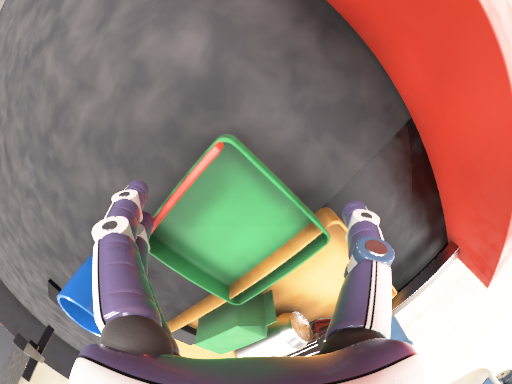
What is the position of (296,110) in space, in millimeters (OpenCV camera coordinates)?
(33, -66, 151)

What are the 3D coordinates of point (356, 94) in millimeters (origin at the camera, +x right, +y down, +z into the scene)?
(89, -86, 146)

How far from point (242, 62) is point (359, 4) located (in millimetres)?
106

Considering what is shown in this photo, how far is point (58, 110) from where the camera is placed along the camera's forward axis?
0.13 meters

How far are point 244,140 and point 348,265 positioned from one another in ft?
0.39

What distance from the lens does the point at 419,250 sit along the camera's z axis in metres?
0.24

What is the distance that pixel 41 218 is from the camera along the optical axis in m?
0.17

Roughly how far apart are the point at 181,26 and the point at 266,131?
119 mm

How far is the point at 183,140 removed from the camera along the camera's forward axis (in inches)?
6.11

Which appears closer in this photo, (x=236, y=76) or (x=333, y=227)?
(x=236, y=76)

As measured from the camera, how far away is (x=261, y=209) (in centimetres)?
17.7

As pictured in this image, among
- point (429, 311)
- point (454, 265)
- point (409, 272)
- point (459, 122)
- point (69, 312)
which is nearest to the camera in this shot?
point (459, 122)

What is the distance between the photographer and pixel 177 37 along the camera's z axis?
120 millimetres

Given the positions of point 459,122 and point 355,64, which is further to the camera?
point 355,64

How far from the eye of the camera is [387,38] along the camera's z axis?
0.315 feet

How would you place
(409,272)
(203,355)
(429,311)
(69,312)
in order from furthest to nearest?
(429,311), (203,355), (409,272), (69,312)

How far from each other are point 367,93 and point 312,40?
6.8cm

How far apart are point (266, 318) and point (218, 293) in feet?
0.21

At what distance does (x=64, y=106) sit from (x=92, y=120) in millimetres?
51

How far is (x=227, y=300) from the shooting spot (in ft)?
0.63

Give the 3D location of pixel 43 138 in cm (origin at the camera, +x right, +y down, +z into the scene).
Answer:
(-25.7, -6.5, 13.5)

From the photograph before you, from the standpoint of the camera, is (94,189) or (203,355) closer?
(94,189)

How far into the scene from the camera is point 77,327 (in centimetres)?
31.1
